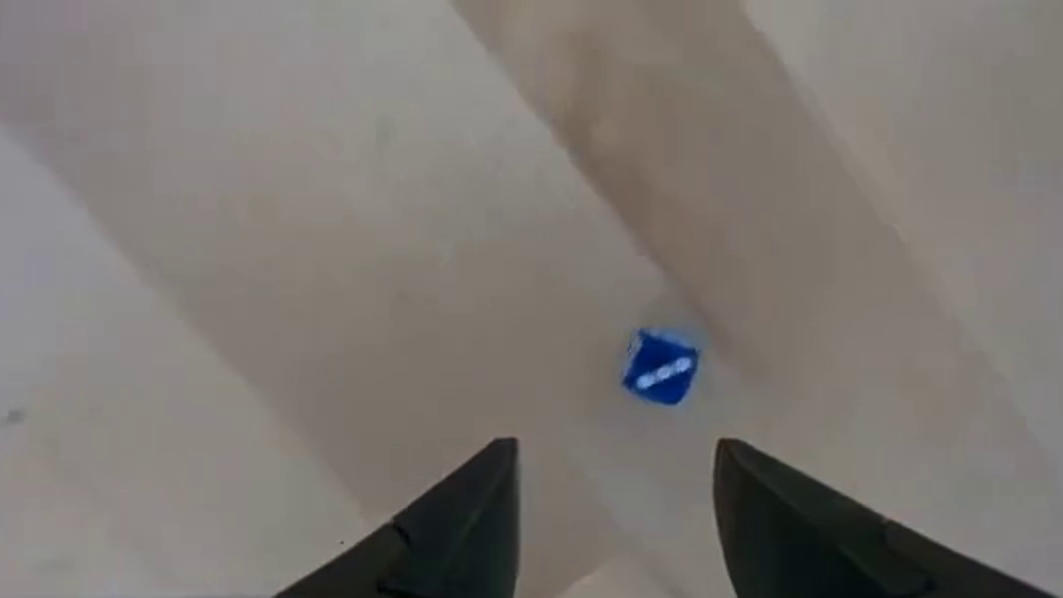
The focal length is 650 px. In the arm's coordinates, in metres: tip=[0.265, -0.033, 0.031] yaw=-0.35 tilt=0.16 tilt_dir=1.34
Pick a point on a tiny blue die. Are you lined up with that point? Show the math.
Tiny blue die: pixel (660, 369)
Where the gripper would land: (613, 397)
Offset right in the image ~ 0.010 m
Offset up in the image ~ 0.008 m
Image right, in the arm's axes = (cos(yaw), sin(yaw)) = (cos(-0.35), sin(-0.35)) = (0.939, -0.343)
Image up, in the arm's axes = (-sin(yaw), cos(yaw)) = (0.343, 0.939)
Move = offset right * image right + offset up * image up = 0.010 * (0.939, -0.343) + 0.008 * (0.343, 0.939) = (0.012, 0.004) m
Goal = tip + move = (0.265, -0.033) + (0.012, 0.004) = (0.277, -0.029) m
Distance to move = sqrt(0.012**2 + 0.004**2) = 0.013 m
Lined up (within 0.02 m)? 0.013 < 0.02, so yes
